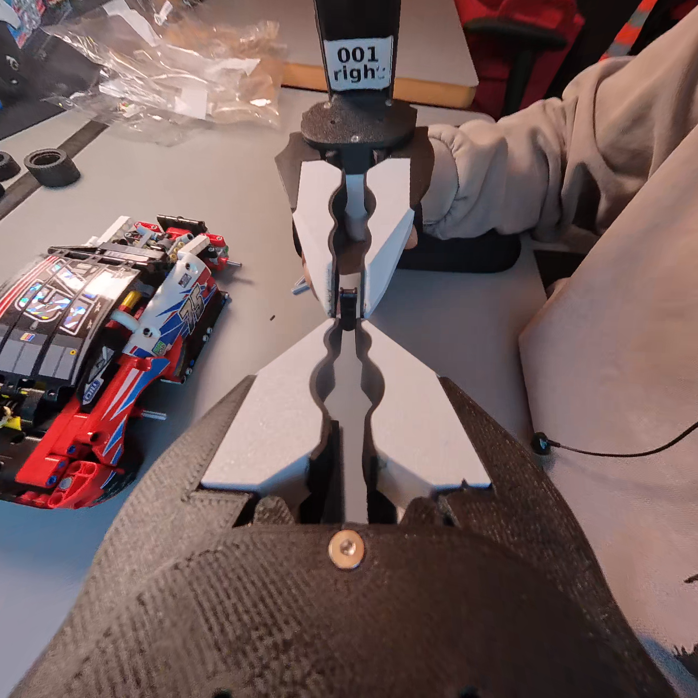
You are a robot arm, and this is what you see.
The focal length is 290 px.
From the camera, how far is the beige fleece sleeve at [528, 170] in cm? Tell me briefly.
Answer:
Somewhere near 28 cm.
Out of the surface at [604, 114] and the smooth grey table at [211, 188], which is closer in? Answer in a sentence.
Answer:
The surface at [604, 114] is closer to the camera.
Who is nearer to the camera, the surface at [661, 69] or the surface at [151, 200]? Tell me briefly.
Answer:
Closer: the surface at [661, 69]
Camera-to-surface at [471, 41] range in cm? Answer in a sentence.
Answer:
It's roughly 73 cm from the lens.
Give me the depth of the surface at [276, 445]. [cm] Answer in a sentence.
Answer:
Its depth is about 7 cm.
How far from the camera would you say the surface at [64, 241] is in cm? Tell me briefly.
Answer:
30 cm from the camera.
